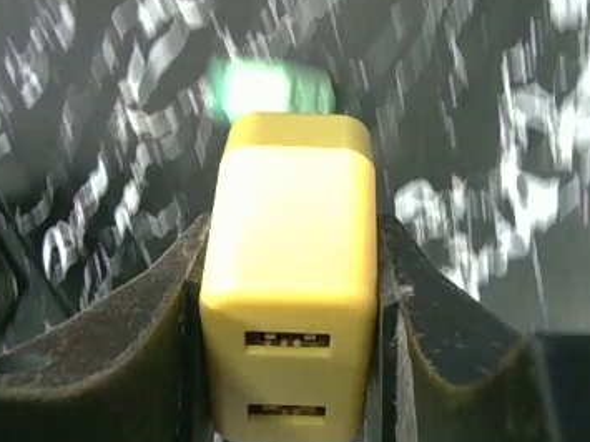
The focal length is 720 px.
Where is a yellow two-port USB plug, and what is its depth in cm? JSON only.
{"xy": [288, 238], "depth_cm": 10.9}
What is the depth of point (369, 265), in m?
0.110
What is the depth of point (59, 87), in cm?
48.8
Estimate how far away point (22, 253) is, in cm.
49.8
